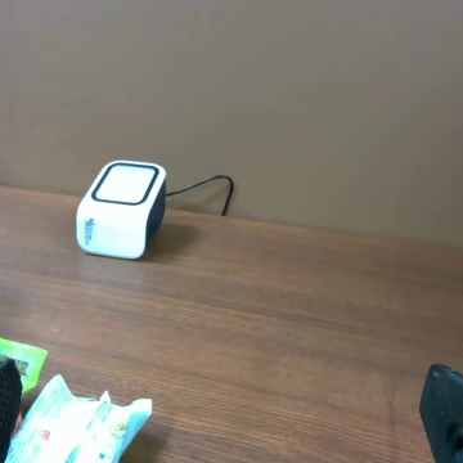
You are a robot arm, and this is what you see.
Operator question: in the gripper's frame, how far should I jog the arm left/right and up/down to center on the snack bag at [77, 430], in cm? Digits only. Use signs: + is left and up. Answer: (8.9, -14.7)
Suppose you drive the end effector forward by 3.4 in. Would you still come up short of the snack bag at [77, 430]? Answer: Yep
